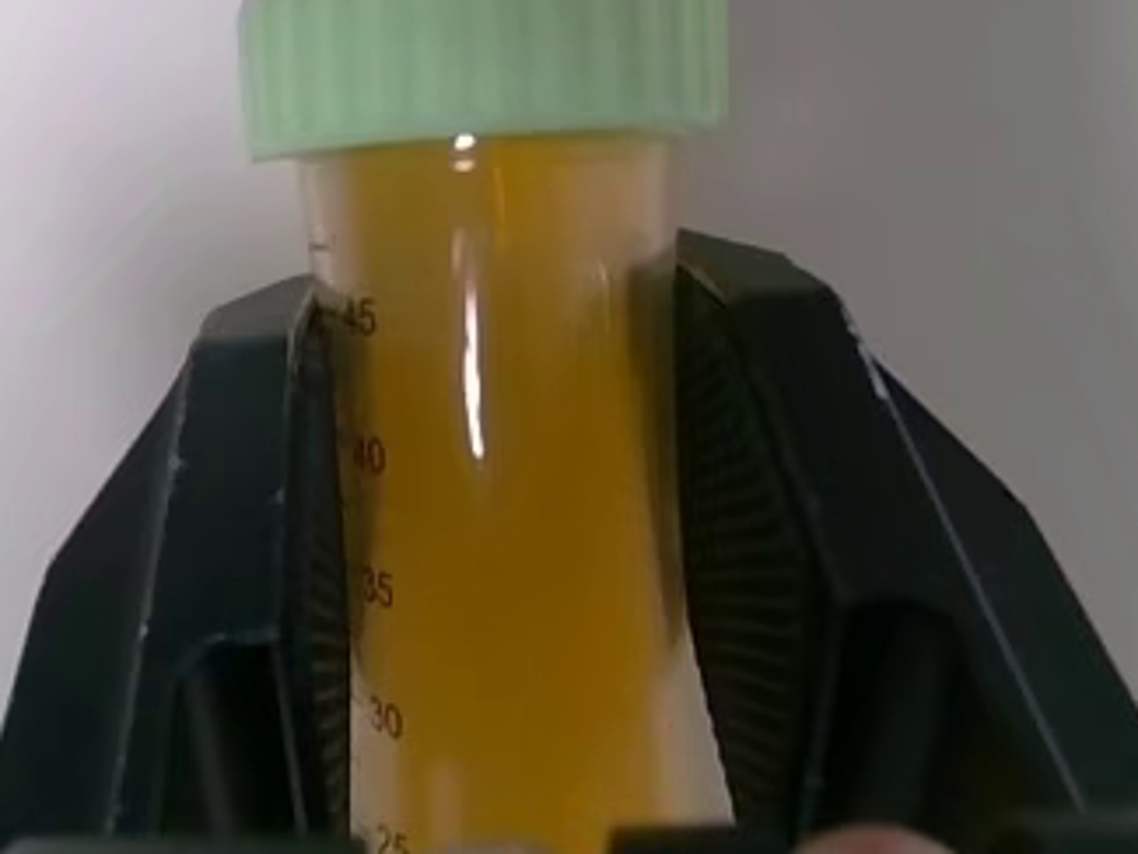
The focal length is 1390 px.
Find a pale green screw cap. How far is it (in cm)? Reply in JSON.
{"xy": [488, 47], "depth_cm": 8.2}
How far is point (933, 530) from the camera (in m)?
0.068
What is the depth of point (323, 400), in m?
0.090
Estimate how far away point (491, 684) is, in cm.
8.8
